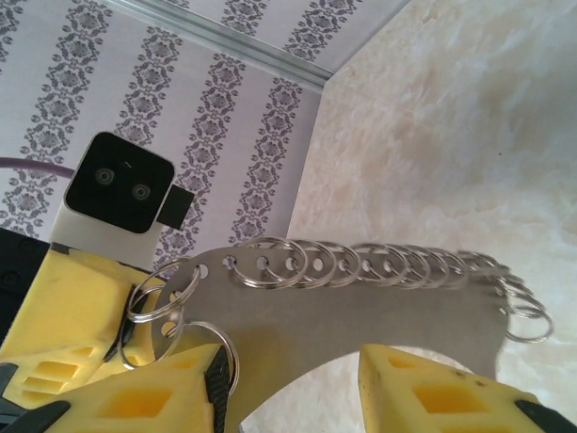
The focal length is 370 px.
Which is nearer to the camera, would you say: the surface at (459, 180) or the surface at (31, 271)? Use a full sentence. Of the surface at (459, 180) and the surface at (31, 271), the one in front from the camera's view is the surface at (31, 271).
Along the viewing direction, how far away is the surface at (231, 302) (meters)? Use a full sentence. The photo places the surface at (231, 302) at a depth of 0.103 m.
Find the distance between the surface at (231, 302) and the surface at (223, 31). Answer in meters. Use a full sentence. From the surface at (231, 302) to the surface at (223, 31) it is 0.774 m.
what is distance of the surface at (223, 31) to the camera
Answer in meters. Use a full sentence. The camera sees the surface at (223, 31) at a depth of 0.756 m.
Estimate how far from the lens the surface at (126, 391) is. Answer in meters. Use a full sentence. The range from the camera to the surface at (126, 391) is 0.070 m.
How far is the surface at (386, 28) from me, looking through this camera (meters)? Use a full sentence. The z-distance from the camera to the surface at (386, 28) is 0.559 m.
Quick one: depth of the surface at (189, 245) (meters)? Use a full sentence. The distance between the lens and the surface at (189, 245) is 0.743 m.
